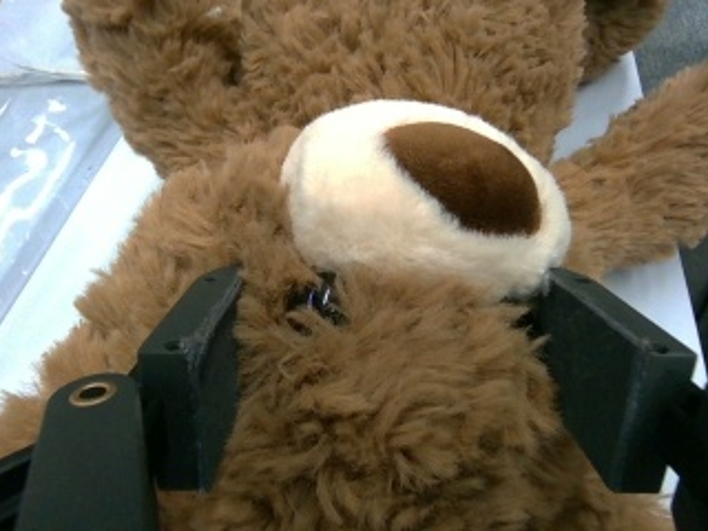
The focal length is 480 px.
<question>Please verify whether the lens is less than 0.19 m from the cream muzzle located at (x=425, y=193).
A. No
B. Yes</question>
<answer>B</answer>
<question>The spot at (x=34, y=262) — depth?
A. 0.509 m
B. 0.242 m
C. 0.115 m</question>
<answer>B</answer>
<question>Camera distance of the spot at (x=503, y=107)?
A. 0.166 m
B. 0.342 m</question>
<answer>A</answer>
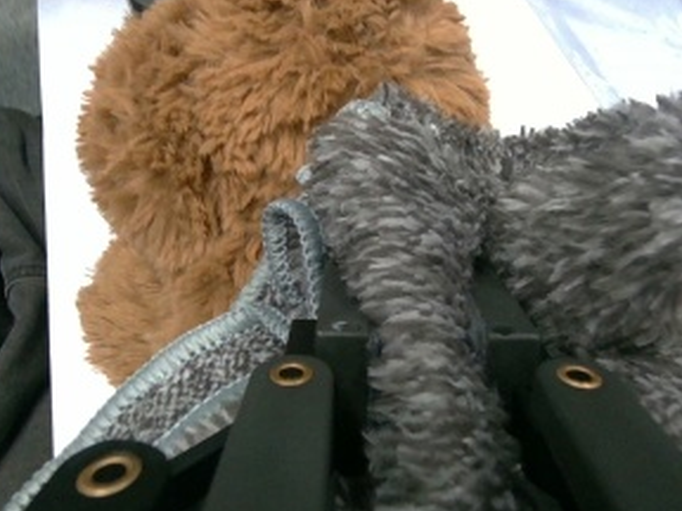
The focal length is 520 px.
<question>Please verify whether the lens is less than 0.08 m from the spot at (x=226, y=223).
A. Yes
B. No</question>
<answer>B</answer>
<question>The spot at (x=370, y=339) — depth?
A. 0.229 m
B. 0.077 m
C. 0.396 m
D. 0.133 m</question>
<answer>B</answer>
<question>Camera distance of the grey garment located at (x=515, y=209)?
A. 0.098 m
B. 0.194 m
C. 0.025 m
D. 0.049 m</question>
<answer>A</answer>
